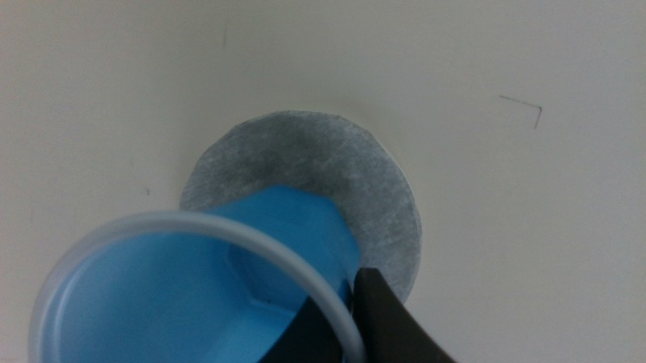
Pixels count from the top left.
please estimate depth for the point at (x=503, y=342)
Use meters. I'd estimate 0.159 m.
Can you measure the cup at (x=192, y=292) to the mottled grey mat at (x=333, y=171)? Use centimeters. It comes to 6.8 cm.
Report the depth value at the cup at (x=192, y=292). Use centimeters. Depth: 16.6 cm.
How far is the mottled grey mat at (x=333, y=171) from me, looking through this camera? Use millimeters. Its depth is about 159 mm.
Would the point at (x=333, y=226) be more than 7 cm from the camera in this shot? Yep.
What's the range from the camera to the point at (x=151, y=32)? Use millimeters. Looks like 159 mm.
